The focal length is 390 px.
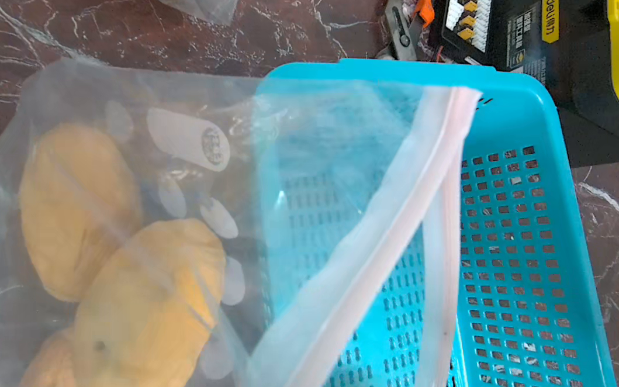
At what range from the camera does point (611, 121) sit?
365 millimetres

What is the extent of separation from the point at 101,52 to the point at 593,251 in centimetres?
57.9

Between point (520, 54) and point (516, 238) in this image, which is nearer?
point (516, 238)

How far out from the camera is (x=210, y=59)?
30.7 cm

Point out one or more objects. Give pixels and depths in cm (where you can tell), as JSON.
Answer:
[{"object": "clear zipper bag", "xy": [125, 182]}, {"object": "teal basket", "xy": [549, 301], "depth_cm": 34.6}]

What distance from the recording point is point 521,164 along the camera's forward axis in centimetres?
35.2

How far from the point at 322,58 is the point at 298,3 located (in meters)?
0.05

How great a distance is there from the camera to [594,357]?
328 mm

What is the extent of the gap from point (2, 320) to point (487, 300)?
379mm

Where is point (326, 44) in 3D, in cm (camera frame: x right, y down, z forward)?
(1.4, -13.2, 36.7)

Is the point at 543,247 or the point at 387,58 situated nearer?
the point at 543,247

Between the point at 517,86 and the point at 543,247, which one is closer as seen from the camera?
the point at 517,86

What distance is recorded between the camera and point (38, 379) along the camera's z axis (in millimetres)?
189

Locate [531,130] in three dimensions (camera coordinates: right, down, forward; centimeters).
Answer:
(17.7, -5.0, 34.2)

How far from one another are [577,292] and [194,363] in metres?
0.29

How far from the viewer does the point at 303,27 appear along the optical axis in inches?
14.00

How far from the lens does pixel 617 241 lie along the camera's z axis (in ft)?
1.83

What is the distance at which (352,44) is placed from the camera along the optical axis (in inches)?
15.06
